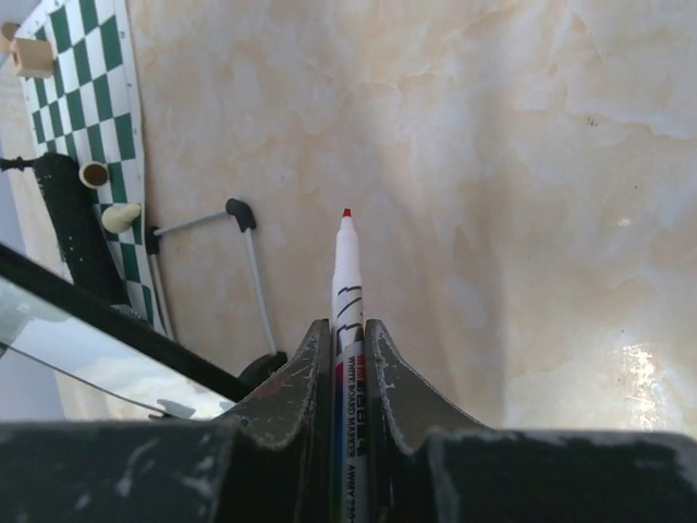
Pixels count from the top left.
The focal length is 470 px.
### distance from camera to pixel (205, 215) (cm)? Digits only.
33.6

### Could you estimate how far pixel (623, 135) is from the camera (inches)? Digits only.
5.6

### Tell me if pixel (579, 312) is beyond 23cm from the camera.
No.

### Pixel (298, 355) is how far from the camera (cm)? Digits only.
10.8

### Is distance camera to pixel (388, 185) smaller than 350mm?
Yes.

